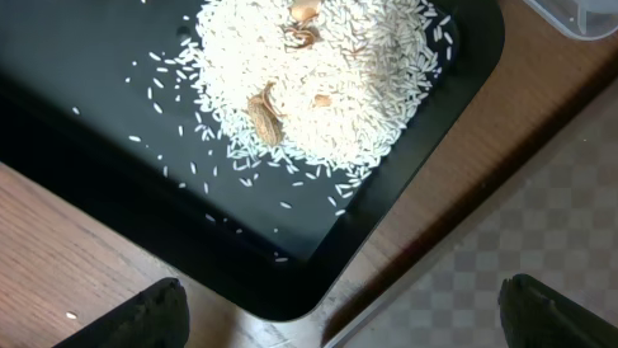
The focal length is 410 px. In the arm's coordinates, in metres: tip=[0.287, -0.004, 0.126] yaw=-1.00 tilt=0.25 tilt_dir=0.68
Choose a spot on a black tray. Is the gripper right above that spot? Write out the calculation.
Black tray: pixel (20, 40)
Going straight down, the gripper lands at: (345, 163)
Offset right in the picture ≈ -0.179 m
Offset up in the picture ≈ 0.065 m
Picture right, in the arm's axes = (cos(yaw), sin(yaw)) = (cos(-1.00), sin(-1.00)) = (0.540, -0.841)
Picture up, in the arm's axes = (-sin(yaw), cos(yaw)) = (0.841, 0.540)
Move = offset right × picture right + offset up × picture up = -0.179 × (0.540, -0.841) + 0.065 × (0.841, 0.540) = (-0.042, 0.186) m
New position = tip + move = (0.287, -0.004) + (-0.042, 0.186) = (0.245, 0.182) m
Distance to move = √((-0.042)² + 0.186²) = 0.191 m
Lined up (within 0.02 m)? 0.191 ≥ 0.02, so no
